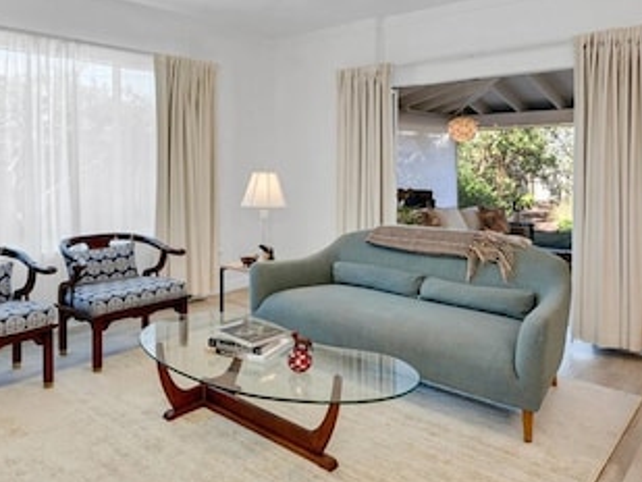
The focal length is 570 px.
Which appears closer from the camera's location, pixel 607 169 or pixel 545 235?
pixel 607 169

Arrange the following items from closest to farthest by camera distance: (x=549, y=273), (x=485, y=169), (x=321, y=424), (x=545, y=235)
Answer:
1. (x=321, y=424)
2. (x=549, y=273)
3. (x=545, y=235)
4. (x=485, y=169)

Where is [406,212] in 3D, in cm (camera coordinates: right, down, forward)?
(93, -34, 629)

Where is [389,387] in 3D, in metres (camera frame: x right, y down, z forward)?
(0.29, 0.61, 2.56)

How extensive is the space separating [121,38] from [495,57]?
3.21 meters

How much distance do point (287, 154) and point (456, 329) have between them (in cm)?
353

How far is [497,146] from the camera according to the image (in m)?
9.00

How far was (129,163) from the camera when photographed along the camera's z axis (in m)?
4.93

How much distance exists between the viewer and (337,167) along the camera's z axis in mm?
5626

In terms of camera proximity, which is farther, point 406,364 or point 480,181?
point 480,181

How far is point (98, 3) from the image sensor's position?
4.51 meters

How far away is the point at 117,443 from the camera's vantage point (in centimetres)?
283

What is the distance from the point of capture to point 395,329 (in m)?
3.28

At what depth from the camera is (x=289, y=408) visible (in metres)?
3.17

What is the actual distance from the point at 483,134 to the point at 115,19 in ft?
19.8

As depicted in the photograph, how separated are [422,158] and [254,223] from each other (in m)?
3.13

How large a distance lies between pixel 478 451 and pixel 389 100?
3.32m

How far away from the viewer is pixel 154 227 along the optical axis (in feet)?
16.8

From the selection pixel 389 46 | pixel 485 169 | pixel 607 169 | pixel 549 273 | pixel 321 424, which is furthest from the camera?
pixel 485 169

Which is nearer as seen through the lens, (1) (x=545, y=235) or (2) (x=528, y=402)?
(2) (x=528, y=402)

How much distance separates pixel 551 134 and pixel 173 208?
245 inches

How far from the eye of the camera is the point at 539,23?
4339 millimetres

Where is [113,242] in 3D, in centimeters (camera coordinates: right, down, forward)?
(-171, -1, 466)
